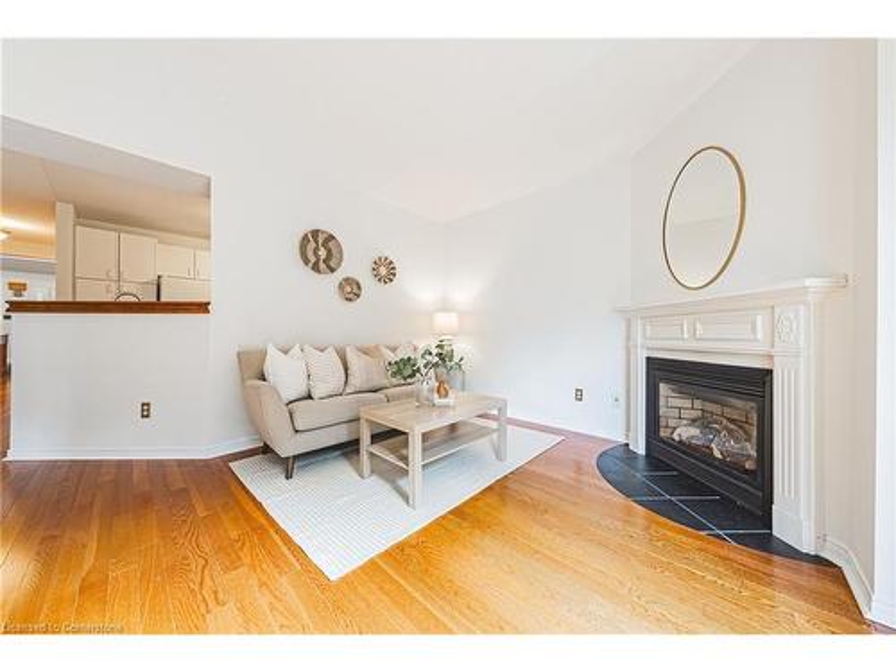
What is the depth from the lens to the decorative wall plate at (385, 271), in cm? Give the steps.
Edges: (384, 255), (384, 285)
Real span parallel to the image plane ≈ 32.8 cm
Span in pixels = 285 − 255 = 30 px
Focal length ≈ 330 px
Depth = focal length × real span ÷ span in pixels = 330 × 32.8 ÷ 30 = 360.8 cm
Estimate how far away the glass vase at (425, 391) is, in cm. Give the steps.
Edges: (427, 377), (427, 406)
Real span parallel to the image plane ≈ 20.3 cm
Span in pixels = 406 − 377 = 29 px
Depth = focal length × real span ÷ span in pixels = 330 × 20.3 ÷ 29 = 231.0 cm
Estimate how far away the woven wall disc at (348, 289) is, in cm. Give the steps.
Edges: (349, 276), (349, 302)
Real span parallel to the image plane ≈ 26.7 cm
Span in pixels = 302 − 276 = 26 px
Depth = focal length × real span ÷ span in pixels = 330 × 26.7 ÷ 26 = 338.9 cm
